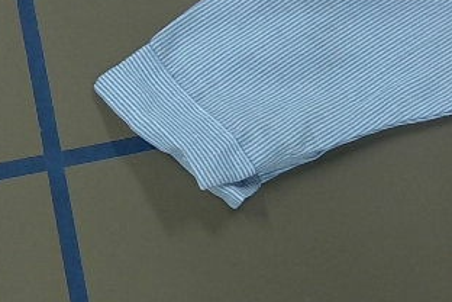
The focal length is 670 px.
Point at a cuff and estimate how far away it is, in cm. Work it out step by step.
Position in the image: (144, 95)
Edge pixels: (119, 64), (243, 200)
Size in pixels = √((243 − 119)² + (200 − 64)²) = 184 px
Real size ≈ 11.2 cm
Depth = focal length × real size ÷ size in pixels = 670 × 11.2 ÷ 184 = 40.8 cm
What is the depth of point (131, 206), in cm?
39.7
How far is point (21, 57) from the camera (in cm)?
40.5
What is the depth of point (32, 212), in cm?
38.8
